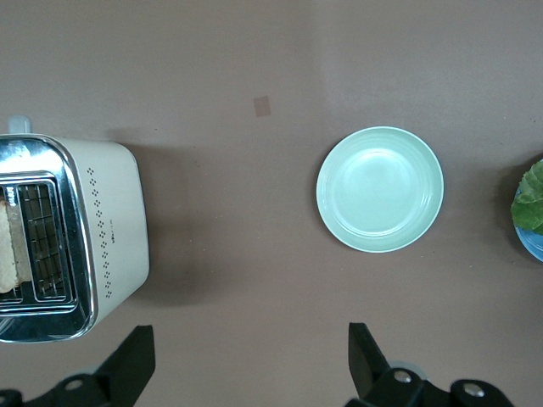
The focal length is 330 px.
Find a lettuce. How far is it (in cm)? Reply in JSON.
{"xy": [527, 208], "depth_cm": 50.9}
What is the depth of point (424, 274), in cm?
55.6
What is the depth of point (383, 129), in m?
0.507
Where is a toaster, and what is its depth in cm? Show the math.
Position in the image: (74, 248)
Edge pixels: (74, 138), (74, 337)
Apparent size = 337 − 138 = 199 px
Real size ≈ 24.1 cm
Distance = focal length × real size / apparent size = 330 × 24.1 / 199 = 40.0 cm
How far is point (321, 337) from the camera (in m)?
0.577
